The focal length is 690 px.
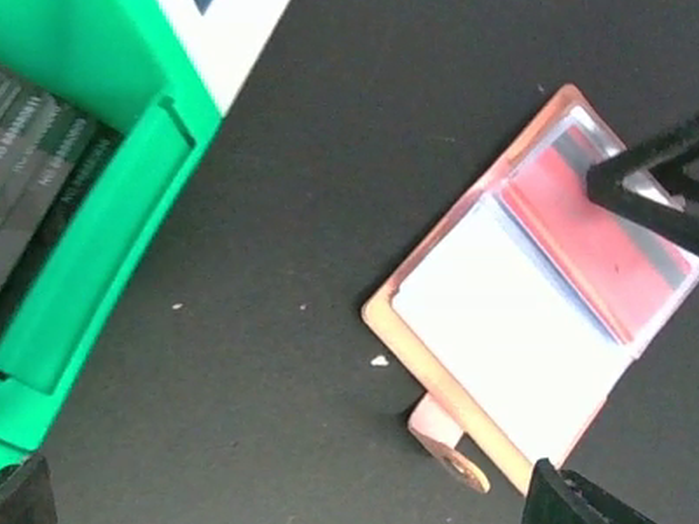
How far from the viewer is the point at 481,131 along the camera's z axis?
31.2 cm

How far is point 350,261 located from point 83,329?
0.376ft

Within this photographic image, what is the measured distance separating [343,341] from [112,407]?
0.297ft

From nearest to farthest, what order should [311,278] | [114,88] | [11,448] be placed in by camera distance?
[11,448], [114,88], [311,278]

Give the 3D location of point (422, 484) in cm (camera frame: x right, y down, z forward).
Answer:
(2.8, 8.7, 26.4)

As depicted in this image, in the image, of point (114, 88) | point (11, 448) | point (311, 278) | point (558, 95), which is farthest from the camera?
point (558, 95)

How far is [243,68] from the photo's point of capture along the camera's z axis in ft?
0.77

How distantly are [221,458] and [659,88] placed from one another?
29.3cm

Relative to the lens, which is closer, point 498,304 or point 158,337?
point 158,337

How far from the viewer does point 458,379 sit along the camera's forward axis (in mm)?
274

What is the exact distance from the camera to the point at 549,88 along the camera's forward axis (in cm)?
33.4

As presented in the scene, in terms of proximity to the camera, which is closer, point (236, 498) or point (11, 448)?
point (11, 448)

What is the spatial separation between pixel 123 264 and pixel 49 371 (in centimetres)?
3.9

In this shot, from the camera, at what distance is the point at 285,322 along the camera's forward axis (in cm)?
25.7

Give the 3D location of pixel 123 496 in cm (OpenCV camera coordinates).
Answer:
(-7.6, 8.0, 22.0)

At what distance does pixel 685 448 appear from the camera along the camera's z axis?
0.32 m

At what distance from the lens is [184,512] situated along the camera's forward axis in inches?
8.92

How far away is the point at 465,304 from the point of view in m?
0.28

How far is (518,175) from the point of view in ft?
0.99

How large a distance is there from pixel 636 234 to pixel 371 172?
130 millimetres

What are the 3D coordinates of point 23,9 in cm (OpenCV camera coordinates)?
(-9.9, -7.7, 19.5)

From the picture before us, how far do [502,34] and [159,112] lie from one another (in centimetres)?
19.2
